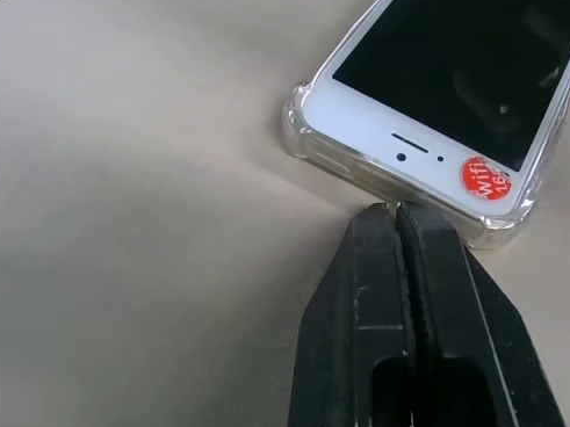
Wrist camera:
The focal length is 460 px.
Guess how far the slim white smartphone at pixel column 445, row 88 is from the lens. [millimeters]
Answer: Approximately 113 millimeters.
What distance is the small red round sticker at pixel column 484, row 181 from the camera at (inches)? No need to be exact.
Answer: I'd say 4 inches.
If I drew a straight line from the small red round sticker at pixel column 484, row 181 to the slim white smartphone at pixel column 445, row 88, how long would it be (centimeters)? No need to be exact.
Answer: It's about 3 centimeters.
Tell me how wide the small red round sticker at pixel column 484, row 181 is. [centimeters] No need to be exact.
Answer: I'd put it at 1 centimeter.
